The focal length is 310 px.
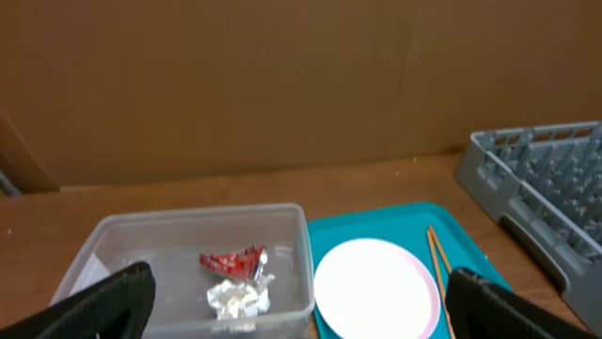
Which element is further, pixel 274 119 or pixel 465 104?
pixel 465 104

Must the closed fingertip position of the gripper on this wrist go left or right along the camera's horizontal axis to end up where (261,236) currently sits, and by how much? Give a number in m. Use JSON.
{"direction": "left", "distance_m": 0.067}

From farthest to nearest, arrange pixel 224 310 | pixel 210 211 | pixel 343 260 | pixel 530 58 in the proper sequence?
1. pixel 530 58
2. pixel 343 260
3. pixel 210 211
4. pixel 224 310

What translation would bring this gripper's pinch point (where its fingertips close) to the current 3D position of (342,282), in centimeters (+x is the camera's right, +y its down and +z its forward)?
(6.5, 14.1, 38.5)

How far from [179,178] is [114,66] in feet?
0.87

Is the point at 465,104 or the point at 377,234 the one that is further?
the point at 465,104

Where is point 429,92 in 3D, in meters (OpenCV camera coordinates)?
(0.275, -0.169, 0.659)

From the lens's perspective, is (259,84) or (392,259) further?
(259,84)

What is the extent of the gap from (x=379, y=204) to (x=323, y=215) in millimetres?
121

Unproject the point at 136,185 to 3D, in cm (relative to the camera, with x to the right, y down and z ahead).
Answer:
(-36.9, 3.4, 67.8)

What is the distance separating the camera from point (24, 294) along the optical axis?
47.6 centimetres

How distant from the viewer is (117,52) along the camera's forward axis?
1.716 ft

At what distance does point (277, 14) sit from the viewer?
20.37 inches

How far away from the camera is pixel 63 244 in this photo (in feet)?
1.81

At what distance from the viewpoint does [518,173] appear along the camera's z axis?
0.67 meters

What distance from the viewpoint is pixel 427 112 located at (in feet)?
2.26

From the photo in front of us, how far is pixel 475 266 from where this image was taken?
0.51m

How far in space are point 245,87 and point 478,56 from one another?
18.93 inches

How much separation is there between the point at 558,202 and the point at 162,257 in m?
0.76

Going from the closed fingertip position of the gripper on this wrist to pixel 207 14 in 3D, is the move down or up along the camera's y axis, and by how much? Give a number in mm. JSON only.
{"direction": "up", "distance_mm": 292}

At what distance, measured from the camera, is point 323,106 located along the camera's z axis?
2.092 feet

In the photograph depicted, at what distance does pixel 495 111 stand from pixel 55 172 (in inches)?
39.63

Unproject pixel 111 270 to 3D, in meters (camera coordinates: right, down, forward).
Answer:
(-0.292, 0.153, 0.463)

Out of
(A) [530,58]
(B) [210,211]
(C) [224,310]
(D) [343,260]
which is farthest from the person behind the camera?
(A) [530,58]

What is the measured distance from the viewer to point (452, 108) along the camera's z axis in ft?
2.28

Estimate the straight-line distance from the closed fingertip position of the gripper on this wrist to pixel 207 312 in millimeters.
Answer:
413

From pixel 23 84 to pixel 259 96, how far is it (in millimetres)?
419
